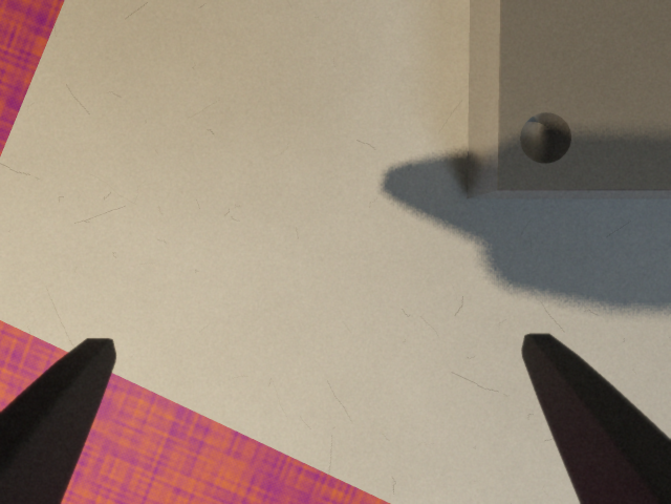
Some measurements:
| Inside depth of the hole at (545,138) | 0.7 in |
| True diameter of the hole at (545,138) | 0.7 in |
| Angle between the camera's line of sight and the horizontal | 86 degrees |
